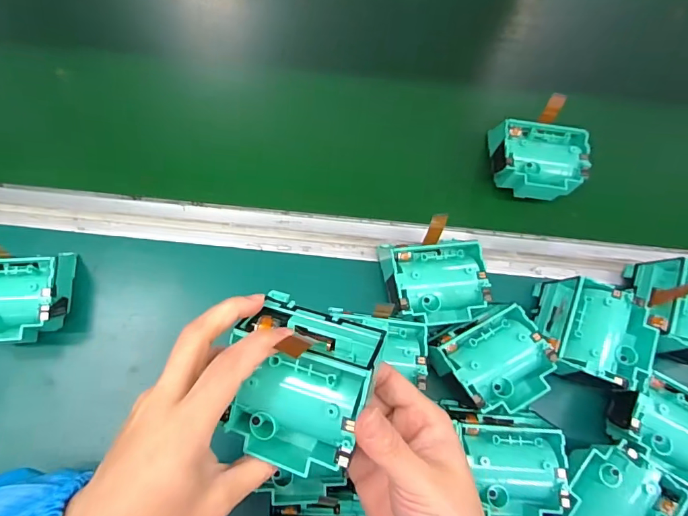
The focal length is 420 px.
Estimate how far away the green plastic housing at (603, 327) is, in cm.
33.9
